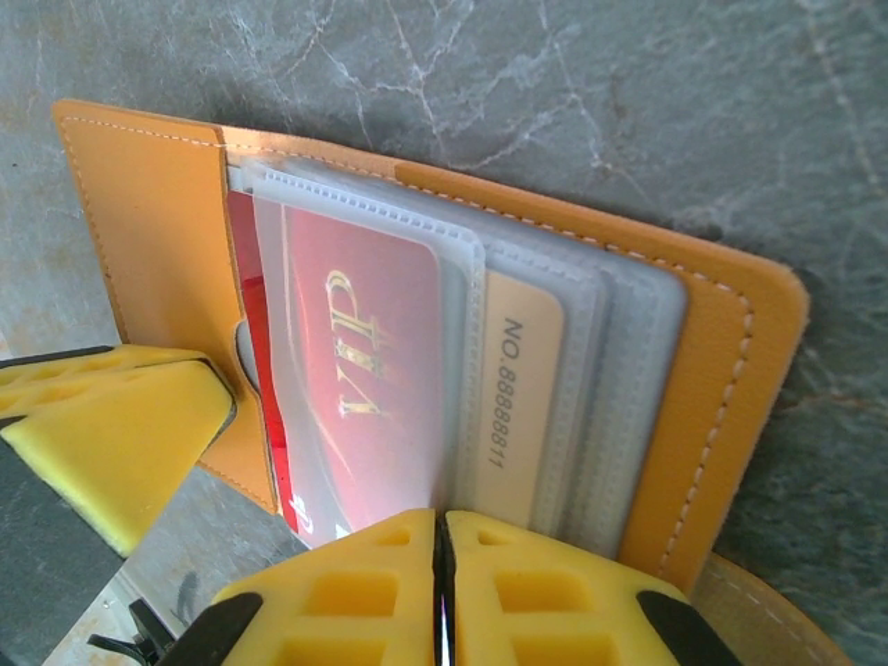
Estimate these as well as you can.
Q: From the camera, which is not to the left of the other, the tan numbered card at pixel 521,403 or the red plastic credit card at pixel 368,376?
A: The tan numbered card
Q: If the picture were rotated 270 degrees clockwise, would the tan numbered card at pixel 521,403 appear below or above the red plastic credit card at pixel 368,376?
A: Above
